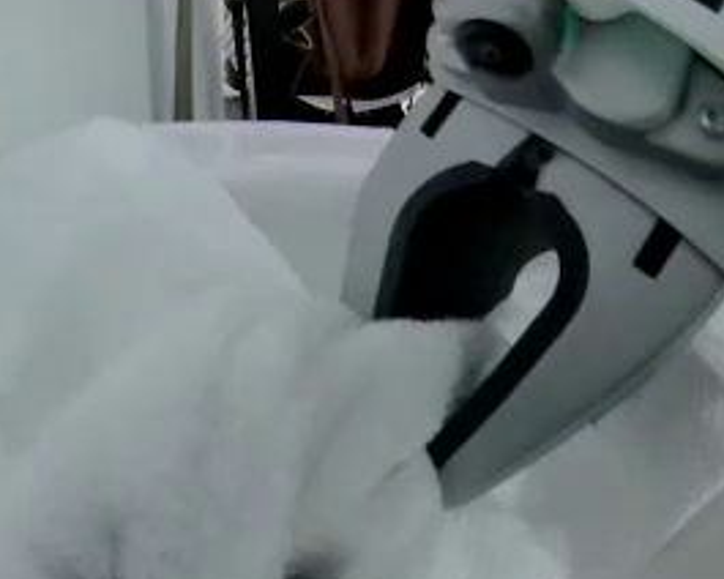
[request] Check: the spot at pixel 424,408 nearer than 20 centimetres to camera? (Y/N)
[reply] Y
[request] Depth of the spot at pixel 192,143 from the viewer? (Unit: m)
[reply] Close to 0.252 metres.
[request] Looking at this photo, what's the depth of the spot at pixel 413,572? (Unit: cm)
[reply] Somewhere near 9.9 centimetres.
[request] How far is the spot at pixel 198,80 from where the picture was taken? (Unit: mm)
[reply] It's 439 millimetres away.
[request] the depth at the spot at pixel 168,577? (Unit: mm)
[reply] Estimated at 64 millimetres.
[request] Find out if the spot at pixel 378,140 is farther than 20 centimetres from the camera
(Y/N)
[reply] Y
